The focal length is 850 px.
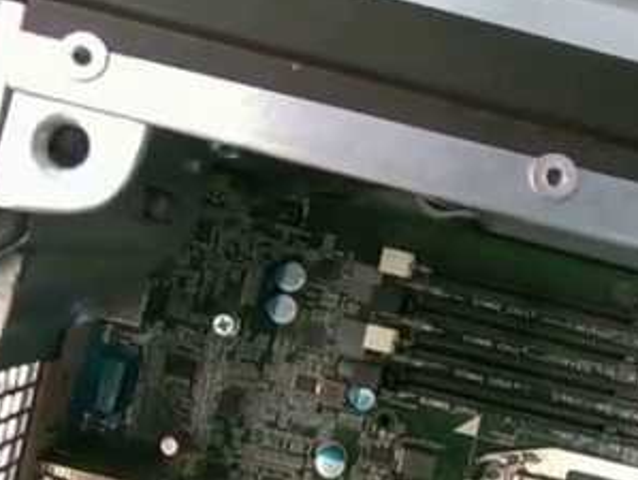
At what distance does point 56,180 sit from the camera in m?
0.09

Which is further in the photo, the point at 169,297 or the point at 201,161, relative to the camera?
the point at 169,297

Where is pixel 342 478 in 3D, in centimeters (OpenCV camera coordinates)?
(0.7, 6.7, 23.4)

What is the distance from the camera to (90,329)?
0.23m

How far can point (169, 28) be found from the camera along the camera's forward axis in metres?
0.09

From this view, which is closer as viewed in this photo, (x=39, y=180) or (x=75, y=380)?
(x=39, y=180)

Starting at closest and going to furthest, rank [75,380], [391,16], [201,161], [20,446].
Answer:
[391,16] → [201,161] → [20,446] → [75,380]

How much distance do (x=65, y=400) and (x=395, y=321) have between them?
0.291 feet

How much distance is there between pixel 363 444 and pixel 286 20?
0.17 meters

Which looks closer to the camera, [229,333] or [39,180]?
[39,180]

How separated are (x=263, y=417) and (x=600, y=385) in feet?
0.31

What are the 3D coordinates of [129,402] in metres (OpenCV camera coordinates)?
(-0.052, 0.045, 0.236)

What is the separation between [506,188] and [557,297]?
15.4cm

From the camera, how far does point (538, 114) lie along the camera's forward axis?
0.09 m

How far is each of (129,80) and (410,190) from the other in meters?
0.03

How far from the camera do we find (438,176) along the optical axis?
87 mm

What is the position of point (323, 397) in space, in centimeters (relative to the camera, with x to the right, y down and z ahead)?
(0.1, 4.4, 23.3)

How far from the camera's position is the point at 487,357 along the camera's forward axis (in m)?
0.23

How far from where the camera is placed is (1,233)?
3.99 inches

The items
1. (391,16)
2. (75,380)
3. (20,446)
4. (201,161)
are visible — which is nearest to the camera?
(391,16)

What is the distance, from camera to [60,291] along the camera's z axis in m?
0.14

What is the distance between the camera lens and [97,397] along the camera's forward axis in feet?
0.75
